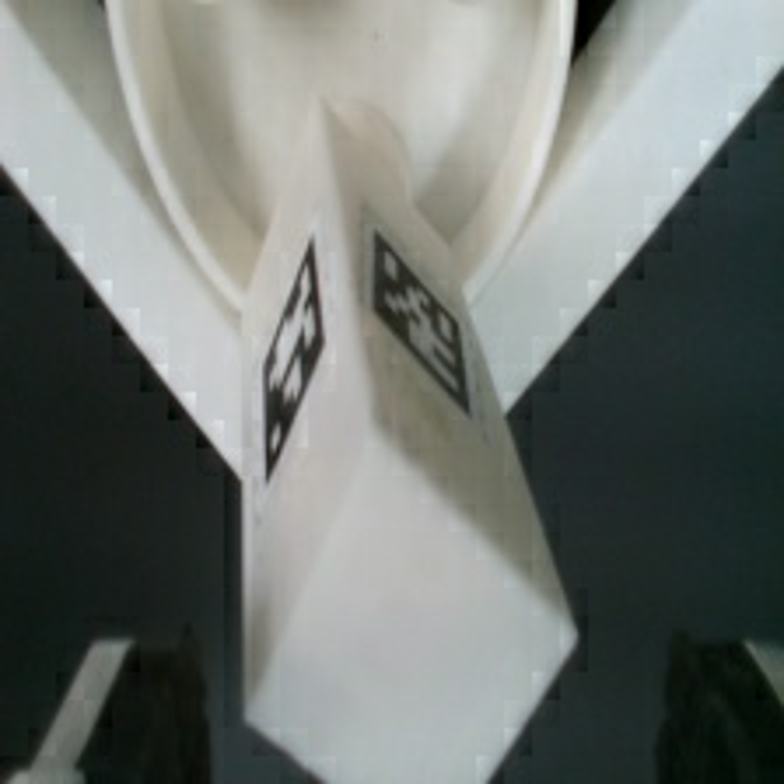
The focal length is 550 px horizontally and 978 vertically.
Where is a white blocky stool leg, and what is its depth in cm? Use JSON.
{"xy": [407, 614], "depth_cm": 7.8}
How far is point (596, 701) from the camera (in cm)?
22.6
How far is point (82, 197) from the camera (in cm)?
13.4
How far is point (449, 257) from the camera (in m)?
0.12
